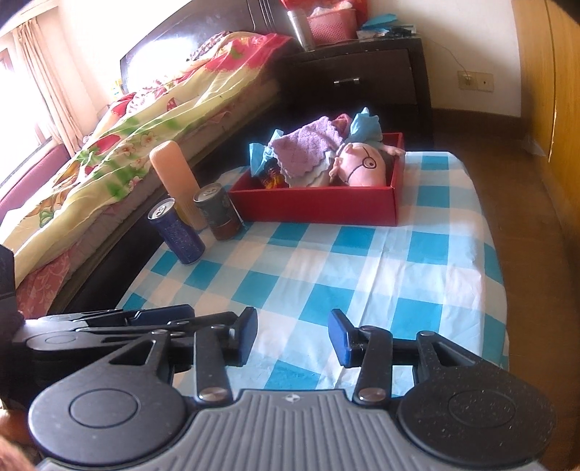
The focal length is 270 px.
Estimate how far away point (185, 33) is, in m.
1.094
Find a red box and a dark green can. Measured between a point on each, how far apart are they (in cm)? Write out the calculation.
Red box: pixel (319, 208), depth ≈ 41.0 cm
Dark green can: pixel (218, 212), depth ≈ 43.6 cm
Gap across the image ≈ 16.5 cm
Depth gap = 43.6 - 41.0 = 2.6 cm
Distance = sqrt(gap across the image^2 + depth gap^2) = sqrt(16.5^2 + 2.6^2) = 16.7 cm
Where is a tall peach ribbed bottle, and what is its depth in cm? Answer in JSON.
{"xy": [178, 178], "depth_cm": 44.7}
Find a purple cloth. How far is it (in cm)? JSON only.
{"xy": [305, 149], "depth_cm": 42.2}
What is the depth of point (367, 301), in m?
0.310
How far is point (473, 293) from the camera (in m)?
0.264
